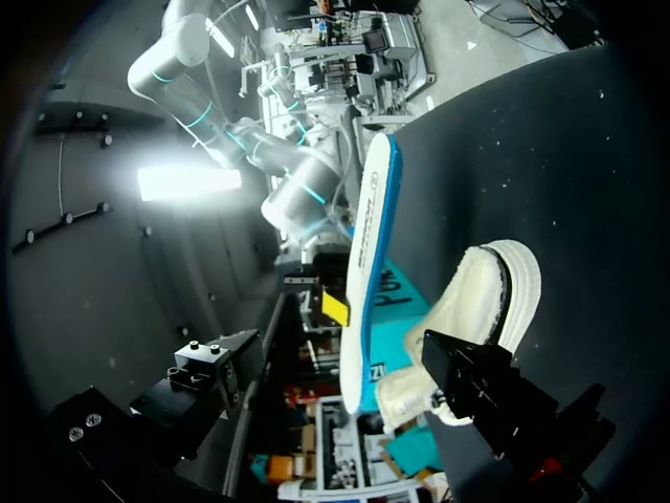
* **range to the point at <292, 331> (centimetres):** 467.4
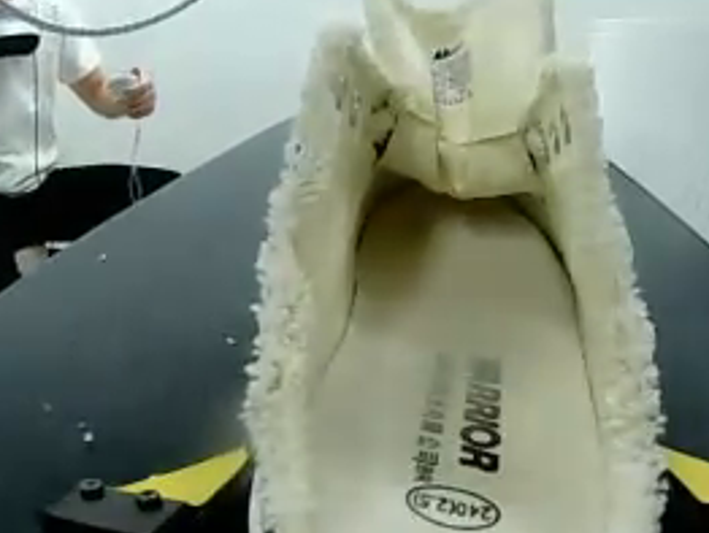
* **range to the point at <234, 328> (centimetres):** 21.0
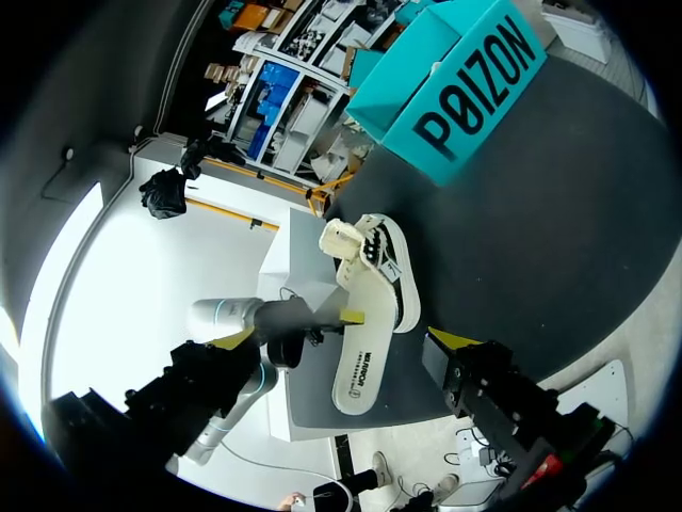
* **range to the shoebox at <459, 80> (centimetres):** 21.7
